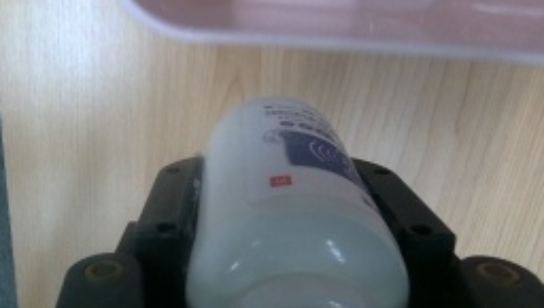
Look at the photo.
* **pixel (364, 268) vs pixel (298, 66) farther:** pixel (298, 66)
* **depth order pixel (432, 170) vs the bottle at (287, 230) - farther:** pixel (432, 170)
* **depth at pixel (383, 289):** 6.8 centimeters
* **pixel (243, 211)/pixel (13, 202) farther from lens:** pixel (13, 202)
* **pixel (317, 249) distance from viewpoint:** 6.6 centimeters
